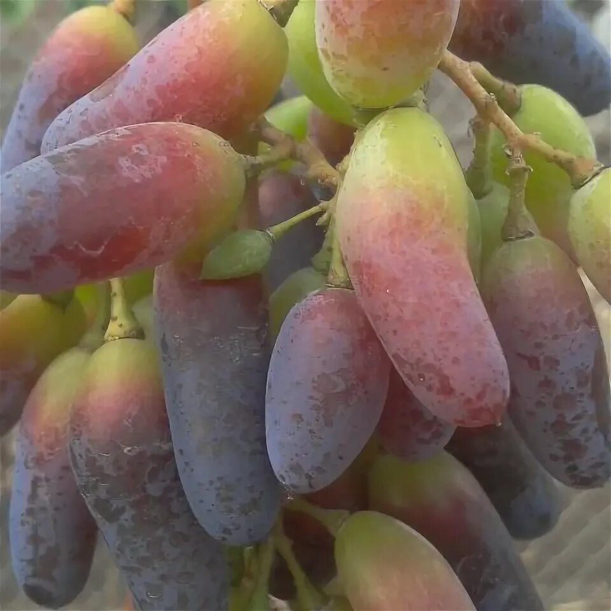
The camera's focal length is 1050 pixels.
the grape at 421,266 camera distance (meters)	0.12
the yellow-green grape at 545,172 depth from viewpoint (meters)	0.15
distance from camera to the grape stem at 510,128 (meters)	0.15
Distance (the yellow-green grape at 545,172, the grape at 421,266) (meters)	0.04
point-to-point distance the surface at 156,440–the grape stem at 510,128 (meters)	0.07
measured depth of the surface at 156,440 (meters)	0.15
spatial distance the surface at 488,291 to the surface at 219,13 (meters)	0.05
